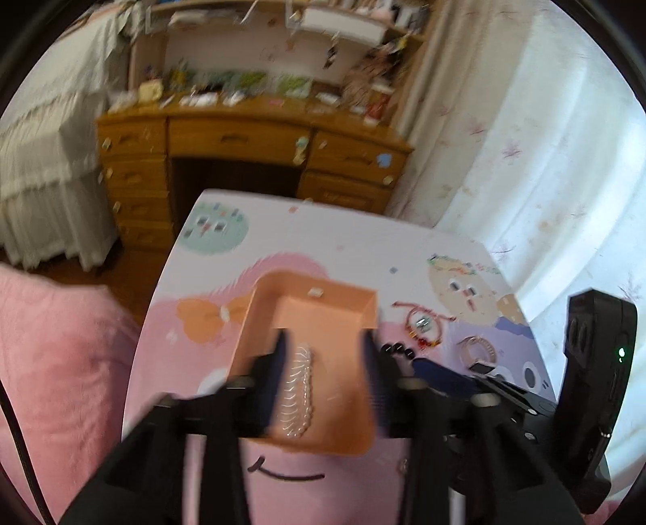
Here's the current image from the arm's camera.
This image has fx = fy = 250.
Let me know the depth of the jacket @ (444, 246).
No jacket in view, so I can't say.
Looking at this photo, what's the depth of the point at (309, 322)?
around 11.2 inches
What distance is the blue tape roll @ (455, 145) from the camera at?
This image doesn't seem to have a blue tape roll in it.
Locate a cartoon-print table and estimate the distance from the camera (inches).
(323, 238), 15.5 inches
